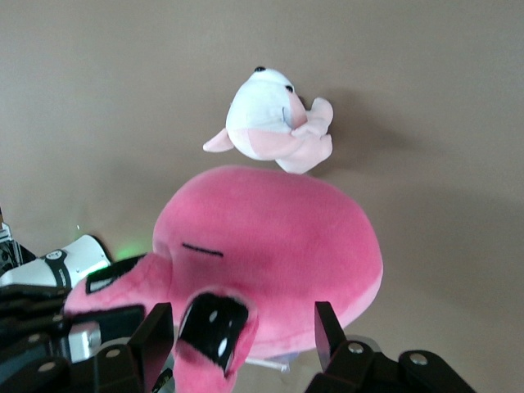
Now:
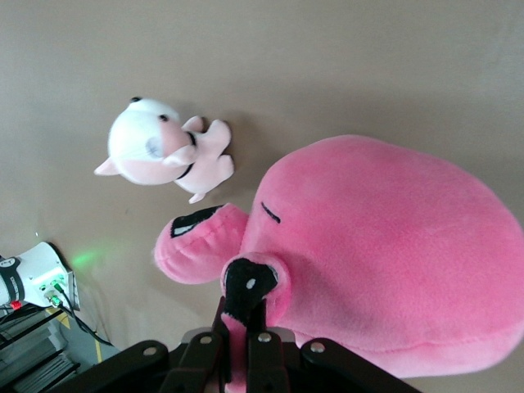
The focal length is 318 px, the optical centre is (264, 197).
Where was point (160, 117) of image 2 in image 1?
[286, 87]
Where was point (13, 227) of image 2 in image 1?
[50, 221]
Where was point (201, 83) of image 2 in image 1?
[301, 61]
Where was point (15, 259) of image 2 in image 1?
[61, 252]
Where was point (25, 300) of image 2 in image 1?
hidden
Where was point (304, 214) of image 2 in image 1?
out of view
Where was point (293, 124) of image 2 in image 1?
[409, 101]
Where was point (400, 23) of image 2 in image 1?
out of view
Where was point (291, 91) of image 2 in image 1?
[410, 66]
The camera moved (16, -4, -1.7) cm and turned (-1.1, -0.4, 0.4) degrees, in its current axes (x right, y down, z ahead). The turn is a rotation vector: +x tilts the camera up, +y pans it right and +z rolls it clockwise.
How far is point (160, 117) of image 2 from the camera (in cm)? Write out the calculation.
In image 1: (286, 87)
Lens distortion: small
With the camera's turn undone = (286, 87) rotated by (1.1, 0.4, -0.4) degrees = (288, 80)
Parallax in x = 288 - 160 = 128 px
Pixels from centre = 288 - 264 = 24 px
Depth = (focal length * move right - pixels from centre * move ahead) / parallax = (318 * 16 - 24 * (-1.7)) / 128 = (5088 - (-40.8)) / 128 = 5128.8 / 128 = 40.1 cm
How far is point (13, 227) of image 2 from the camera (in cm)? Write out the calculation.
In image 1: (50, 221)
Lens distortion: small
With the camera's turn undone = (50, 221) rotated by (1.1, 0.4, -0.4) degrees = (54, 216)
Parallax in x = 54 - 13 = 41 px
Pixels from centre = 54 - 264 = -210 px
Depth = (focal length * move right - pixels from centre * move ahead) / parallax = (318 * 16 - (-210) * (-1.7)) / 41 = (5088 - 357) / 41 = 4731 / 41 = 115.4 cm
